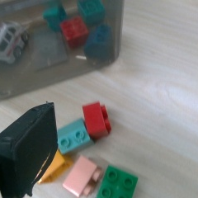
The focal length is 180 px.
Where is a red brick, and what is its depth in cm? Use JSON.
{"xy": [96, 120], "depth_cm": 18.5}
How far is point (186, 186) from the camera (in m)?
0.183
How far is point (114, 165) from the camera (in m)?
0.196
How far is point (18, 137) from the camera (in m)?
0.062
